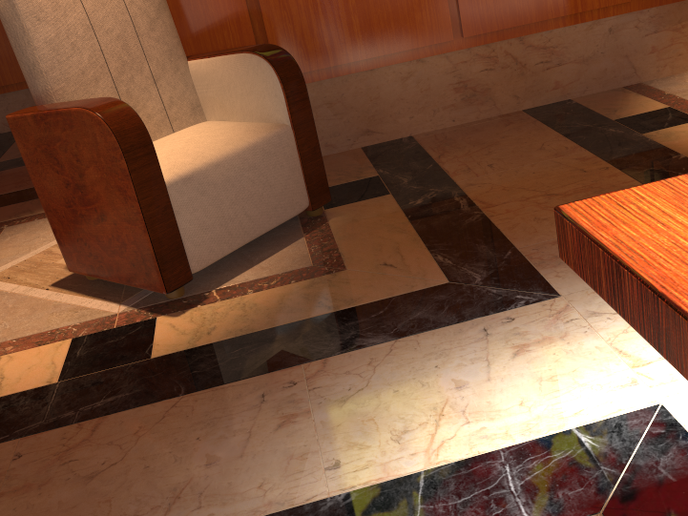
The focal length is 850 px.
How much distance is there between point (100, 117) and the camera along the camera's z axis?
229 cm

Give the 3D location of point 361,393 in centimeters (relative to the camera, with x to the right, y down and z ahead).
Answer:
(4, 29, 186)

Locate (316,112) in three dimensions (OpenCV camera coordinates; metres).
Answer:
(-0.12, -0.61, 3.53)

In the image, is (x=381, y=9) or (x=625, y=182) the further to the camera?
(x=381, y=9)

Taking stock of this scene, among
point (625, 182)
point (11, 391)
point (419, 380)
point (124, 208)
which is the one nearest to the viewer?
point (419, 380)

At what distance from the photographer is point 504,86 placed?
11.8ft

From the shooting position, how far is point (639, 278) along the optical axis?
961 millimetres

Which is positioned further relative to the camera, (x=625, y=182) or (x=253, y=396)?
(x=625, y=182)

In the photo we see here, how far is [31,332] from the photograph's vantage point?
8.28 ft

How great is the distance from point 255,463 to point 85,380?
676 millimetres

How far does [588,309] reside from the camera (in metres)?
1.98

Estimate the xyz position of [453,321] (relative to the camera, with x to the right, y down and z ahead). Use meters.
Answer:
(0.27, 0.16, 2.06)

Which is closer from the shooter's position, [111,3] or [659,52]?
[111,3]

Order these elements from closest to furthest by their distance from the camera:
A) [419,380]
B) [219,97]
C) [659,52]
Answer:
1. [419,380]
2. [219,97]
3. [659,52]

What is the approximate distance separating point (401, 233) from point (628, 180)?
0.75m

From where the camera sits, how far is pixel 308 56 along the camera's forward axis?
3.40 metres

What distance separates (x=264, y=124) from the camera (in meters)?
2.76

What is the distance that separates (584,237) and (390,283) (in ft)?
4.07

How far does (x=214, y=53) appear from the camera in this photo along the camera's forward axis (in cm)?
288

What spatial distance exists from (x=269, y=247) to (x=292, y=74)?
56 cm

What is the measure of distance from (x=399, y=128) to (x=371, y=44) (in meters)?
0.39

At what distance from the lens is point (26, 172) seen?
4.39 m

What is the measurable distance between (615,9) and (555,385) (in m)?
2.35
